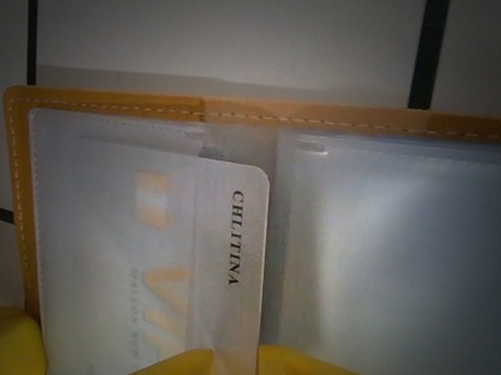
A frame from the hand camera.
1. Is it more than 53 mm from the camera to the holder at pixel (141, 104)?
yes
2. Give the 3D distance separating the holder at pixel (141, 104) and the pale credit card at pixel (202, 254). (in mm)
37 mm
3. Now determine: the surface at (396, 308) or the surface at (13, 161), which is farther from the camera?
the surface at (13, 161)
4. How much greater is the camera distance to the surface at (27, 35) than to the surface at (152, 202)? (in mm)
21 mm
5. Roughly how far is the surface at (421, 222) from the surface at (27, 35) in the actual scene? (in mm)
109 mm
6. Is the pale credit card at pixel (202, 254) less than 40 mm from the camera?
no
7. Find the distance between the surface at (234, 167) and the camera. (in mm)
94 mm
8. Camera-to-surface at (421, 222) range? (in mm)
80 mm
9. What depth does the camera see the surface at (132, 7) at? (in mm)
109 mm
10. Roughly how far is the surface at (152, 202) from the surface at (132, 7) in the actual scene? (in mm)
46 mm
